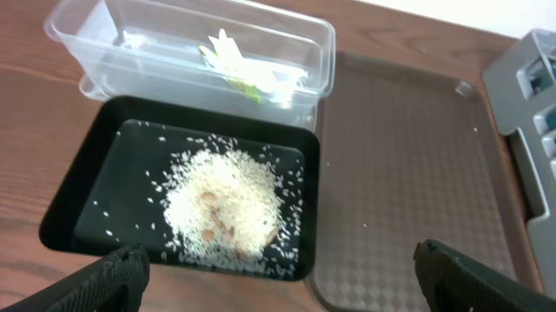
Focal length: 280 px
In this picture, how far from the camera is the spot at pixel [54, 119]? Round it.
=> It's about 36 cm away.
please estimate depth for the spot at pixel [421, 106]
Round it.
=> It's roughly 48 cm from the lens.
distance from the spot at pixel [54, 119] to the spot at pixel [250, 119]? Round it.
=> About 25 cm, straight-line.
